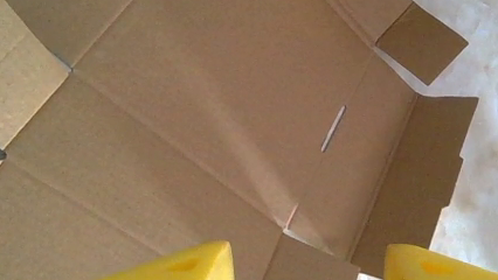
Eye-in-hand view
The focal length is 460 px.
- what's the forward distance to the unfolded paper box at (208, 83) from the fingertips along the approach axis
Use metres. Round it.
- 0.17 metres
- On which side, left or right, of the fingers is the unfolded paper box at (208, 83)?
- left
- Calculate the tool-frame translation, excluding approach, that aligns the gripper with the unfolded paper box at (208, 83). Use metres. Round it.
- 0.06 metres left, 0.04 metres down
